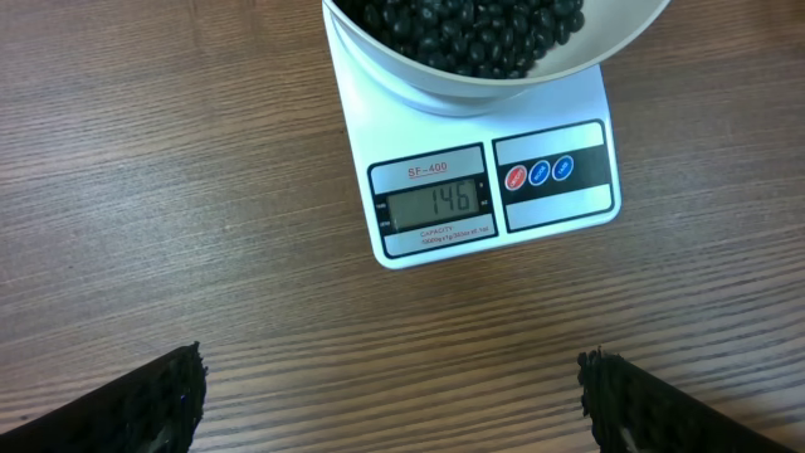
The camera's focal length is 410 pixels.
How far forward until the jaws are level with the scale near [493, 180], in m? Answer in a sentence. Depth-wise, along the approach, the scale near [493, 180] lies in front of the fingers by 0.154 m.
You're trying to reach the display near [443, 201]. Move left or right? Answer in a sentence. Horizontally, the display near [443, 201] is offset from the gripper to the right.
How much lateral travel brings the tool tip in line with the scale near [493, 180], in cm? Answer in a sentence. To be in line with the scale near [493, 180], the fingertips should slide 5.2 cm right.
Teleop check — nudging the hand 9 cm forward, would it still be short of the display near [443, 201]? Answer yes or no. yes
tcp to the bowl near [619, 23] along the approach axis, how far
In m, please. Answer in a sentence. Along the tool axis, the bowl near [619, 23] sits beyond the tool tip by 0.126 m.
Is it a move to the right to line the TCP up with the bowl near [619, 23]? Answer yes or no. yes
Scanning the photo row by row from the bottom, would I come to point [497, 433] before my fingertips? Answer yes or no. Yes.
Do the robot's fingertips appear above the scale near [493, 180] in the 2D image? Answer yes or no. No.
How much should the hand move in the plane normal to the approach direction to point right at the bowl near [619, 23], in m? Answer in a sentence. The sideways and vertical offset from the gripper's axis to the bowl near [619, 23] is 0.094 m right and 0.075 m up.
